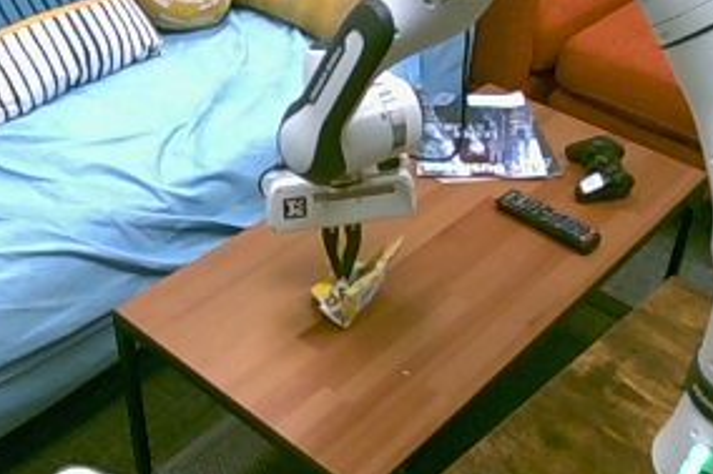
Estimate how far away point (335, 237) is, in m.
1.338
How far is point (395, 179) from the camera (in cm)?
129.8
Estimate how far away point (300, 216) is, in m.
1.307
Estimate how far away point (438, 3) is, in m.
0.978
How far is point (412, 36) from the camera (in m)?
0.999
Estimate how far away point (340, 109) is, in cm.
106.3
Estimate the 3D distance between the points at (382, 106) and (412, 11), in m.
0.176
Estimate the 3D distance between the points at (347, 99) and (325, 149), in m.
0.072
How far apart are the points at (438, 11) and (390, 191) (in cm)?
37.4
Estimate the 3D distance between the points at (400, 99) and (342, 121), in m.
0.116
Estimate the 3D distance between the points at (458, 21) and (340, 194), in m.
0.367
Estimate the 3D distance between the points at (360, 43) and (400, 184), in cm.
32.4
